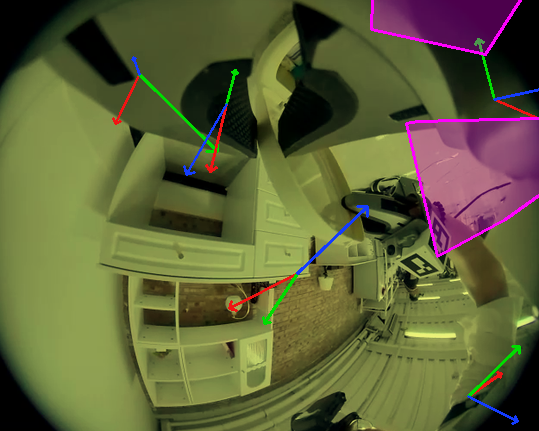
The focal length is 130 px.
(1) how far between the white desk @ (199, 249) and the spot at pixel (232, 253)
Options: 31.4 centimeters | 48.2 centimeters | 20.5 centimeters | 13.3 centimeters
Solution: 13.3 centimeters
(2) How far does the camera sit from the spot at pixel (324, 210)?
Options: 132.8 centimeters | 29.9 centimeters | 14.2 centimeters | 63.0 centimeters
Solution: 14.2 centimeters
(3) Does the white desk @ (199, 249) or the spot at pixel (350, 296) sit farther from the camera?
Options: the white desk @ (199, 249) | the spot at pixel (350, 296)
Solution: the spot at pixel (350, 296)
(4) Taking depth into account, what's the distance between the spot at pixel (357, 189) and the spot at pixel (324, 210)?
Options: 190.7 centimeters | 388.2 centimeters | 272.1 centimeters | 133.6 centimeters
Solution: 133.6 centimeters
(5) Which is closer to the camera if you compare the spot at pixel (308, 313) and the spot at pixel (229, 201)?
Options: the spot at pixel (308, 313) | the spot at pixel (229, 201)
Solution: the spot at pixel (229, 201)
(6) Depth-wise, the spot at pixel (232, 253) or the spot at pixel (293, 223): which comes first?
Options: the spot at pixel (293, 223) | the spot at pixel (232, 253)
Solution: the spot at pixel (232, 253)
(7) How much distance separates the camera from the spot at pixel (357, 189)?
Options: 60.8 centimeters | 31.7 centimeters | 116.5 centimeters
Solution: 116.5 centimeters
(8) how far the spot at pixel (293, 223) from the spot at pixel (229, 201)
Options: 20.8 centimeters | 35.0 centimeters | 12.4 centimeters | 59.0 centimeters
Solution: 59.0 centimeters
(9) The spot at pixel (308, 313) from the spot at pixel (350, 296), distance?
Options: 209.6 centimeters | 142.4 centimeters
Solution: 142.4 centimeters
